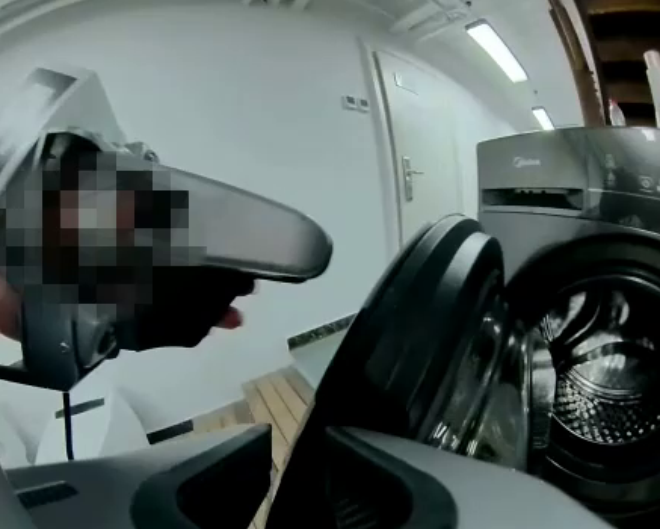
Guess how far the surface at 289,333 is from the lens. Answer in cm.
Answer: The surface at 289,333 sits 129.5 cm from the camera.
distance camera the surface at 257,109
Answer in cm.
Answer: The range from the camera to the surface at 257,109 is 108.9 cm.
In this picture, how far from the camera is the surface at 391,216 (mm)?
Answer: In camera coordinates, the surface at 391,216 has a depth of 1654 mm.
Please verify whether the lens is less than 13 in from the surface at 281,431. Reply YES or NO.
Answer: NO
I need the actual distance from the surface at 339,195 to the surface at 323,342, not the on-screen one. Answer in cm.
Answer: The real-world distance between the surface at 339,195 and the surface at 323,342 is approximately 91.1 cm.
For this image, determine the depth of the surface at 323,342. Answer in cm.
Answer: From the viewpoint of this photo, the surface at 323,342 is 137.6 cm away.
